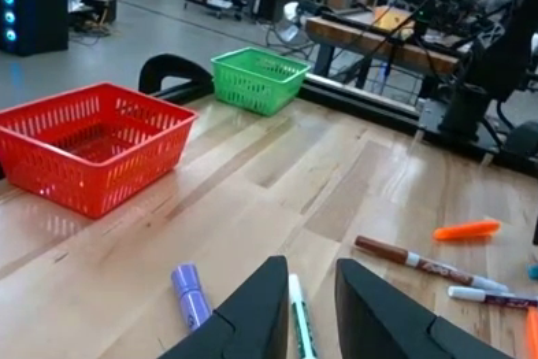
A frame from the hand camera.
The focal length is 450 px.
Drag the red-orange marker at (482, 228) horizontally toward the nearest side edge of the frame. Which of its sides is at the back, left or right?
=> left
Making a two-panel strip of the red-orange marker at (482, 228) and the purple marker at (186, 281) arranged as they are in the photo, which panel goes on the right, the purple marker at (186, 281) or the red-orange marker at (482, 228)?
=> the red-orange marker
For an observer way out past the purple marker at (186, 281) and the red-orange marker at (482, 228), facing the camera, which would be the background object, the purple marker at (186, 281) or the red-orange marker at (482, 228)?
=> the purple marker
